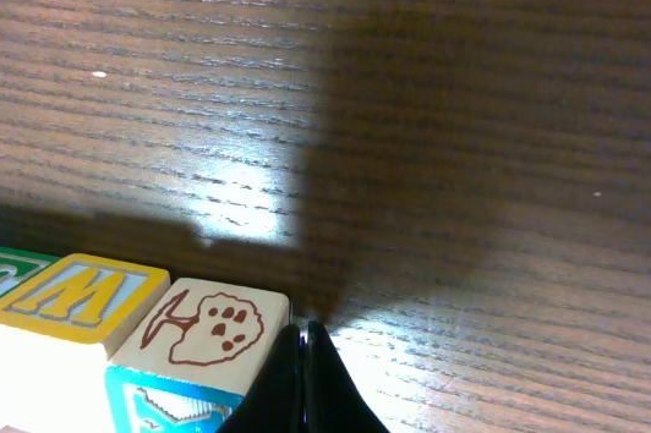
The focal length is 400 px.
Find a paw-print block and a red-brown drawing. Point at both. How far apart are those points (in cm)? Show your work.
Paw-print block: pixel (189, 360), depth ≈ 8.0 cm
Red-brown drawing: pixel (223, 329), depth ≈ 8.7 cm
Difference in the image plane ≈ 0.7 cm
Depth difference = 8.7 − 8.0 = 0.7 cm
Straight-line distance = √(difference in the image plane² + depth difference²) = √(0.7² + 0.7²) = 1.0 cm
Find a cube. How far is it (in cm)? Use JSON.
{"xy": [63, 321], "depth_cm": 8.4}
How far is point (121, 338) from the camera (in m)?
0.085
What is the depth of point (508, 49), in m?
0.070
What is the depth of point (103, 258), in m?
0.104
